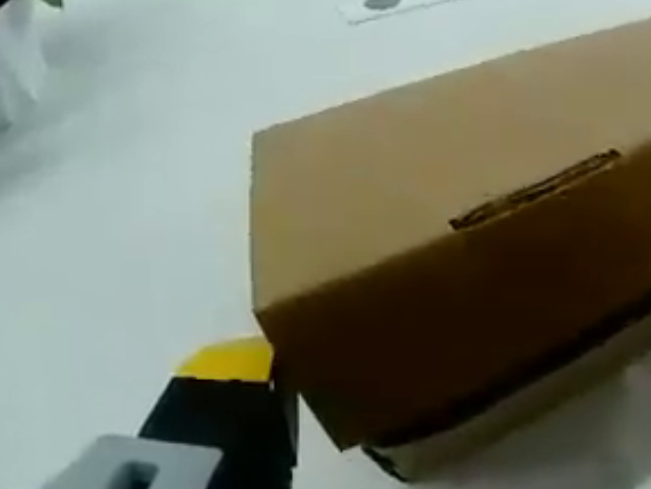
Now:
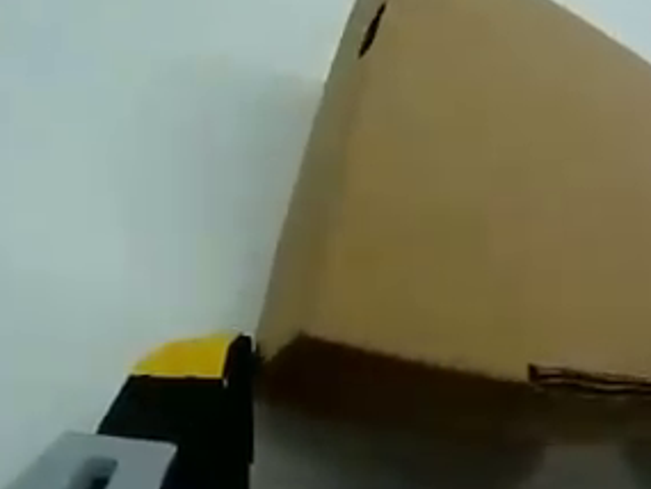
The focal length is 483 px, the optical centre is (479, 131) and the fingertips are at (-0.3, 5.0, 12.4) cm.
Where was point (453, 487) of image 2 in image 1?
[565, 461]
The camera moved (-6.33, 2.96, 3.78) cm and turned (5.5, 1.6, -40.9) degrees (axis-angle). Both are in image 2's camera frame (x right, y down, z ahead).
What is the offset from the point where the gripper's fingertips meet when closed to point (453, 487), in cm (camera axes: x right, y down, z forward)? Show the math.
Same point in image 1: (565, 461)
Lens distortion: too large to triangulate
Estimated depth ≈ 13.3 cm
Right of the camera ≈ -0.9 cm
Down from the camera ≈ 12.3 cm
From the fingertips = (right, down, depth) - fingertips = (-0.9, 12.3, 13.3) - (-0.3, 5.0, 12.4) = (-0.6, 7.3, 0.9) cm
Would the fingertips close on that exact spot? no
